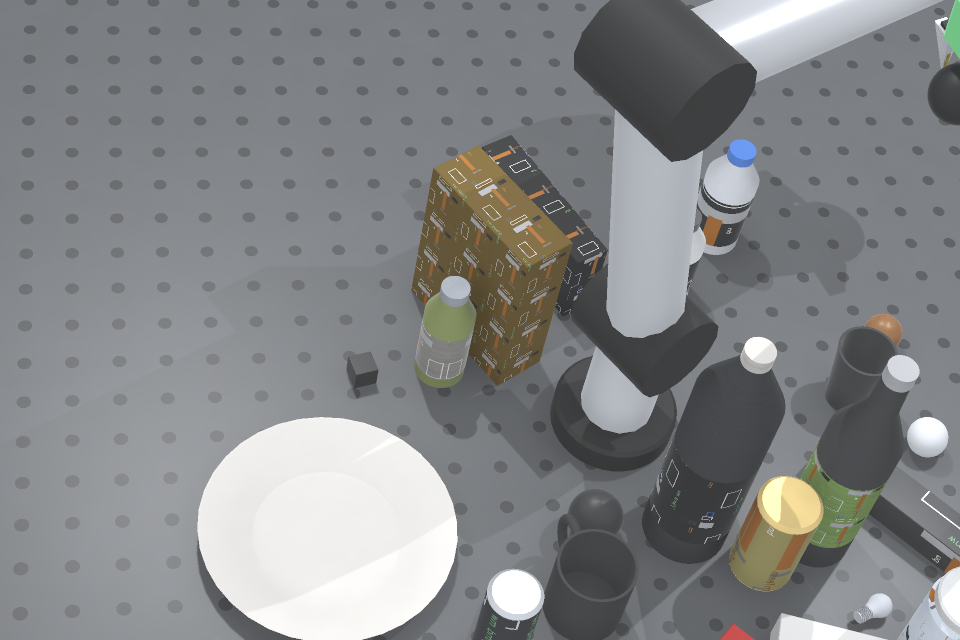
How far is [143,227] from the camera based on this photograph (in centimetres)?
210.1

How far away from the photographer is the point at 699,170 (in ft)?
5.327

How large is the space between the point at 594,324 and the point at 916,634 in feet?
1.412

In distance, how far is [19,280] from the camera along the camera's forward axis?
2035 millimetres

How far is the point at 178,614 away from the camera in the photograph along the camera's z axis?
1.827 metres

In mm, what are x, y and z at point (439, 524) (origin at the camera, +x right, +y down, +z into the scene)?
(-40, 204, 1907)

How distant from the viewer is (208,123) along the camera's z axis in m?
2.205

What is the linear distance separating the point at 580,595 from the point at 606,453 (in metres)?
0.207

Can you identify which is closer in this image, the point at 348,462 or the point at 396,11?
the point at 348,462

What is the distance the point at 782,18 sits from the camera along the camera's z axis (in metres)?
1.558

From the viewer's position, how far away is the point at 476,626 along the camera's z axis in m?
1.795

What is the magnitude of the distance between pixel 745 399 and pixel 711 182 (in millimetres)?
440

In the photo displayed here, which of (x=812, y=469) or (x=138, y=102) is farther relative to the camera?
(x=138, y=102)

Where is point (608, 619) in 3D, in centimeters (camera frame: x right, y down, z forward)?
(12.4, 28.8, 183.8)

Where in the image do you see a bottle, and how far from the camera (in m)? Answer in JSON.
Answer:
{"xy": [857, 461], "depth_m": 1.808}

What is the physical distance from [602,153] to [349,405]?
481 millimetres

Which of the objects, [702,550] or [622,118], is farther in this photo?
[702,550]

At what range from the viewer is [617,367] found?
1882mm
